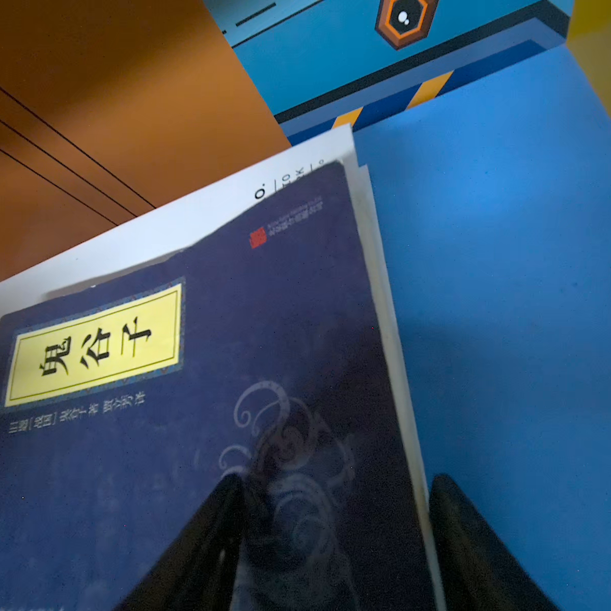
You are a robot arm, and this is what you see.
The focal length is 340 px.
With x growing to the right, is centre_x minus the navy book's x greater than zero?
yes

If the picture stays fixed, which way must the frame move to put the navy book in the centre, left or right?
left

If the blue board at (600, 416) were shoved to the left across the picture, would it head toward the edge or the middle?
the middle

